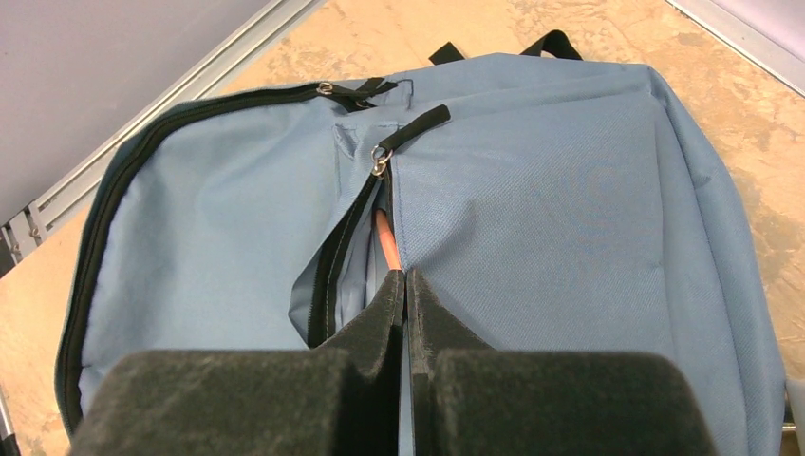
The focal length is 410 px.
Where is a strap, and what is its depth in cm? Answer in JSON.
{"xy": [554, 45], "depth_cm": 31.4}
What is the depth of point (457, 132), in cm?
23.1
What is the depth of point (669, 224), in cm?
23.0
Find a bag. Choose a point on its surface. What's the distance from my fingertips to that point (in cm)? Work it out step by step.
Where the fingertips would meet: pixel (405, 277), depth ≈ 15.0 cm
Bag: pixel (537, 166), depth ≈ 22.0 cm
Forward = object depth - fingertip depth = 22.0 - 15.0 = 7.0 cm
Right of the fingertips ≈ 7.0 cm
Down from the fingertips ≈ -5.2 cm
Straight-line distance = √(forward² + right² + down²) = √(7.0² + 7.0² + (-5.2)²) = 11.2 cm
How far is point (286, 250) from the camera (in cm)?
27.4
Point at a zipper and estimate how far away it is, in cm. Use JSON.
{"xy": [434, 118], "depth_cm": 23.5}
